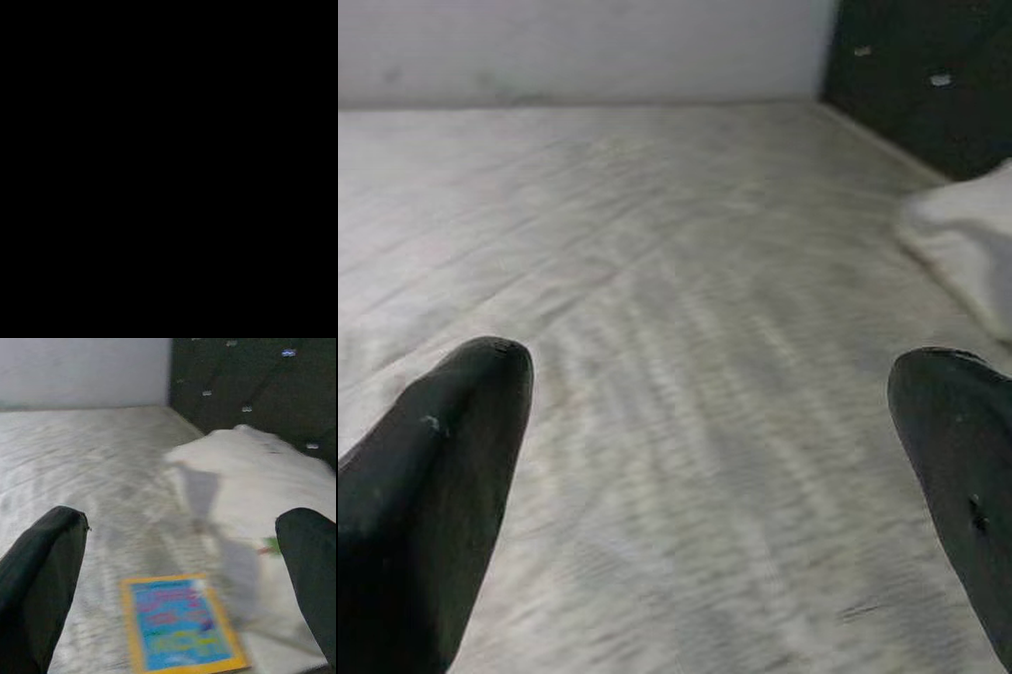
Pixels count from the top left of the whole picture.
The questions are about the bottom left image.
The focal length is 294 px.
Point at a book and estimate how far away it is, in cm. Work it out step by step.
Pixel: (181, 633)
Edge pixels: (129, 632), (225, 618)
Apparent span = √((225 - 129)² + (632 - 618)²) = 97 px
Physical span ≈ 15.7 cm
Distance from the camera = focal length × physical span / apparent span = 294 × 15.7 / 97 = 47.6 cm
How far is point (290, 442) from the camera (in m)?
0.760
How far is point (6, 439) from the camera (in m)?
1.047
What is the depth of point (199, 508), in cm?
62.5
